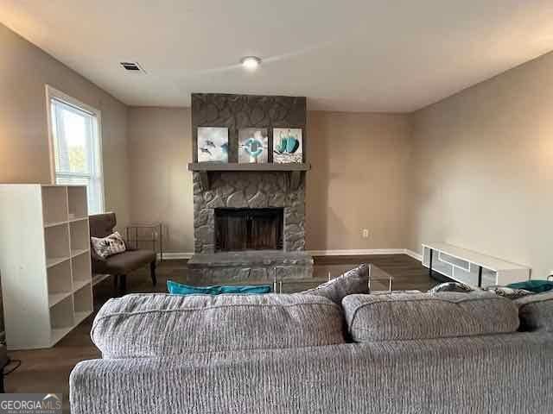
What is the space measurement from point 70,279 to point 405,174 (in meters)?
4.84

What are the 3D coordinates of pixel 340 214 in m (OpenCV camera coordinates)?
(1.08, 0.13, 4.77)

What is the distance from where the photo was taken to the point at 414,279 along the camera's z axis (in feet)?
11.8

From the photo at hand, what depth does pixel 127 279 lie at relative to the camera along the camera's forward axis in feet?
12.0

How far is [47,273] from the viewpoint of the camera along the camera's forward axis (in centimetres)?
213

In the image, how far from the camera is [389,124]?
4746mm

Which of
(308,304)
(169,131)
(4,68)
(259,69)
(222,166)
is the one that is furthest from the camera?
(169,131)

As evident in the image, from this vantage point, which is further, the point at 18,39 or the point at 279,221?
the point at 279,221

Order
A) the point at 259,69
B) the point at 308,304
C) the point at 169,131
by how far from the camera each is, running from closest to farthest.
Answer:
the point at 308,304, the point at 259,69, the point at 169,131

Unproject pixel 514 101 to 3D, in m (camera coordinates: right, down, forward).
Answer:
(2.49, -1.11, 2.92)

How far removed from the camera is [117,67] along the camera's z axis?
2.88 metres

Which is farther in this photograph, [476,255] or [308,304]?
[476,255]

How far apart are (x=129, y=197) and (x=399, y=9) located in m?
4.20

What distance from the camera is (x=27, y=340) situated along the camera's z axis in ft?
6.97

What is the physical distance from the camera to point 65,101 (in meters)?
2.85

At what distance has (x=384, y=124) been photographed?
4734 millimetres

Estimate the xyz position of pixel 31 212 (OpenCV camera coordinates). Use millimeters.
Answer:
(-1779, 41, 2029)

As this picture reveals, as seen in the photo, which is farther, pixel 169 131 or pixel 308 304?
pixel 169 131

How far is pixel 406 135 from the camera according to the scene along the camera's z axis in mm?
4793

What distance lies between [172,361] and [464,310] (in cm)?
95

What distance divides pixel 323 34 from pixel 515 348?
232 cm

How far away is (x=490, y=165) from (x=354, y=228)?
2113 millimetres

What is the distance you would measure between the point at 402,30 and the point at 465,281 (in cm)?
287
